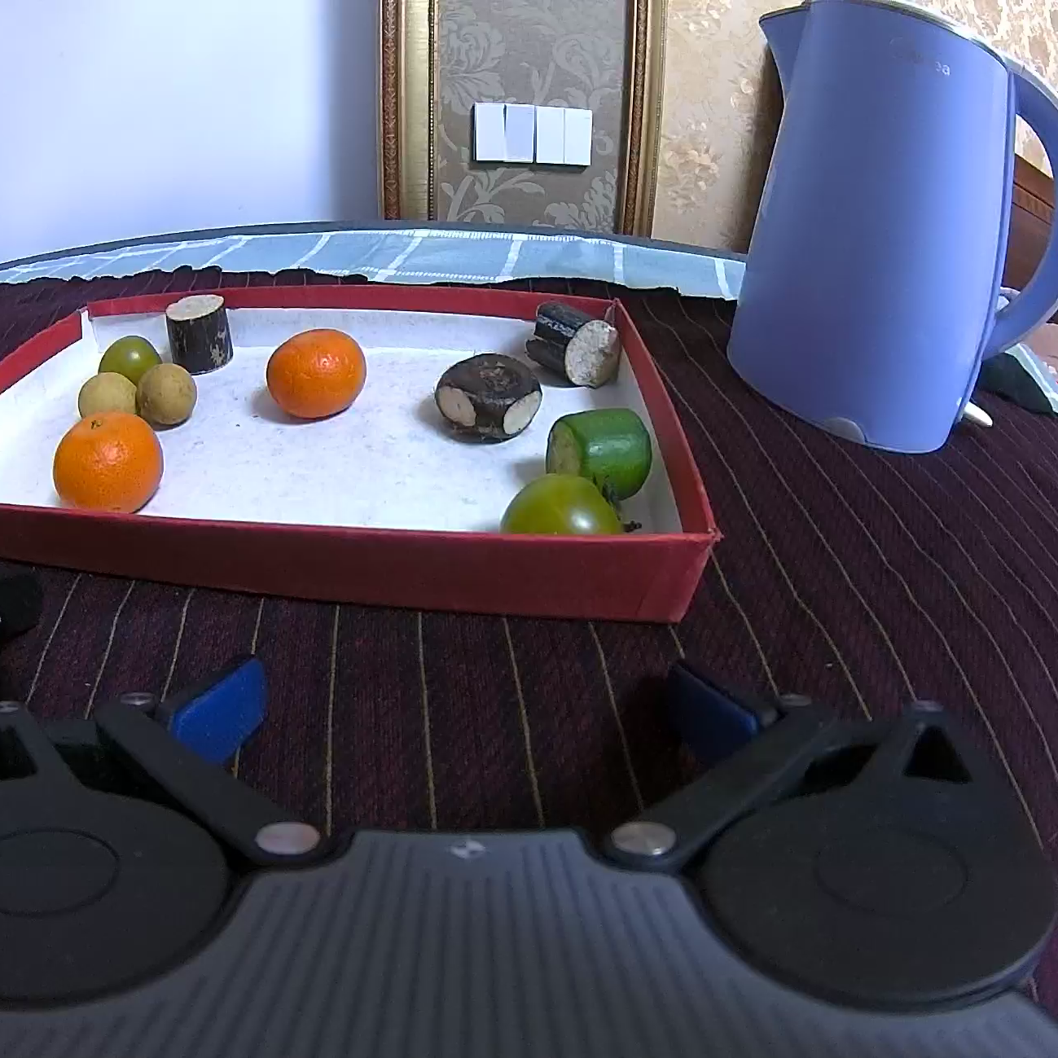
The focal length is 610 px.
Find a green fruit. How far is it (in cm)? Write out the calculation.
Location: (555, 502)
Edge pixels: (510, 503), (611, 505)
Size in pixels = sqrt((611 - 510)^2 + (505 - 503)^2) = 101 px
True size ≈ 2.8 cm
Depth = focal length * true size / size in pixels = 610 * 2.8 / 101 = 16.9 cm
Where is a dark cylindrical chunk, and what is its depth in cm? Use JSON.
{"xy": [198, 321], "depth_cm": 27.3}
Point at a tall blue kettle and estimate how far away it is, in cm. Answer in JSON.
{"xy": [867, 321], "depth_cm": 23.1}
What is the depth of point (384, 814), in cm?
12.3
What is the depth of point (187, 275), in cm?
44.1
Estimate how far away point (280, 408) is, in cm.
26.2
